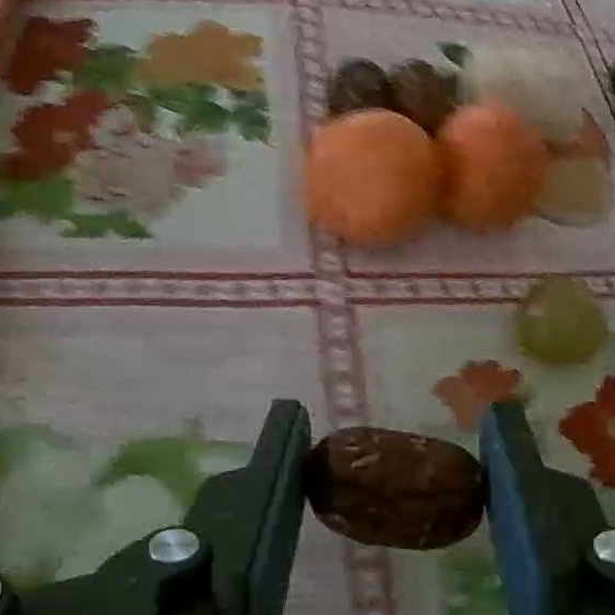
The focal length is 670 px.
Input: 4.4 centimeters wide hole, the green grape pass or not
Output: Yes.
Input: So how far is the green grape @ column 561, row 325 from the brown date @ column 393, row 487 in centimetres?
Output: Around 8.2 centimeters.
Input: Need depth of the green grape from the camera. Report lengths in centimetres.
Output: Around 17.2 centimeters.
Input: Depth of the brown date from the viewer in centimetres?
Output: Around 10.6 centimeters.
